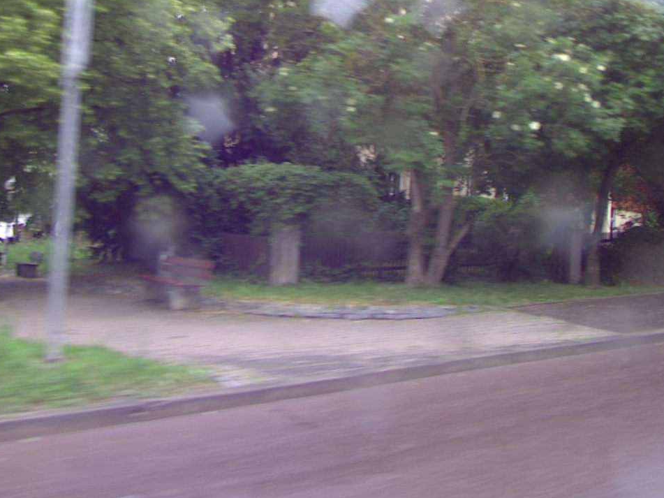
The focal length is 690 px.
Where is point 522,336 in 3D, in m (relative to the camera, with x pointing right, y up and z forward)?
(2.01, -0.89, 7.86)

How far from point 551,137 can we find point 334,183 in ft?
13.9

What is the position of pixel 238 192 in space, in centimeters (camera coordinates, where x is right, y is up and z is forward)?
(-202, 116, 1454)

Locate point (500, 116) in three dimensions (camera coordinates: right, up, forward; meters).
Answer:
(2.49, 1.92, 10.71)

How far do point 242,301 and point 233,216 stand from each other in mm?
5498

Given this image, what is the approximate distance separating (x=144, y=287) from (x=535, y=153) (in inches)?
270

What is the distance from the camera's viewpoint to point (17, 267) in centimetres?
2009

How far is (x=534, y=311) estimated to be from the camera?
9.56 metres

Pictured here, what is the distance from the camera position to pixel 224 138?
18.7 m

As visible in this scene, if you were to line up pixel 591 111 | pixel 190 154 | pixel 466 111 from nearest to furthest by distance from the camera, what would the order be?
pixel 591 111 < pixel 466 111 < pixel 190 154

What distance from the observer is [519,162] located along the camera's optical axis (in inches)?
466

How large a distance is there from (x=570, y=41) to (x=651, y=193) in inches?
512

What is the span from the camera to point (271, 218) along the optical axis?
519 inches

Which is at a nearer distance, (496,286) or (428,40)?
(428,40)

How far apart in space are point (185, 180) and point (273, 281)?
115 inches

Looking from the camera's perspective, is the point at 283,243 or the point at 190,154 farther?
the point at 190,154

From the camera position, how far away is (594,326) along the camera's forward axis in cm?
887

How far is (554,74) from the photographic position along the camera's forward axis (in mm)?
11945

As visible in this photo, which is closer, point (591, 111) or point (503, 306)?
point (503, 306)

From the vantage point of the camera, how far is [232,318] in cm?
928

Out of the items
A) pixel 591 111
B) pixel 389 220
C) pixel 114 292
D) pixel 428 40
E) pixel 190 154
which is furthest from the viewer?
pixel 389 220

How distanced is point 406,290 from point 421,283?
1.65 m

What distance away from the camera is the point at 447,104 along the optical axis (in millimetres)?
11579
